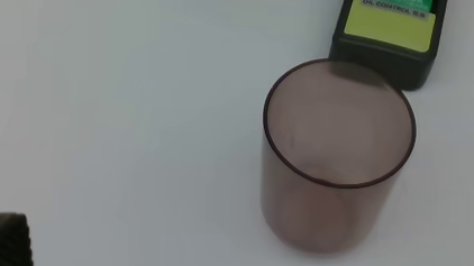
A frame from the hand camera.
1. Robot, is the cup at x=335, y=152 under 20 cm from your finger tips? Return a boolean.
False
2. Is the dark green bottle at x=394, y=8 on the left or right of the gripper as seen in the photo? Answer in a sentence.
In this image, the dark green bottle at x=394, y=8 sits on the gripper's right.
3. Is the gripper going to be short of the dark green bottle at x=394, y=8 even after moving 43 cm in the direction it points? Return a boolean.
False
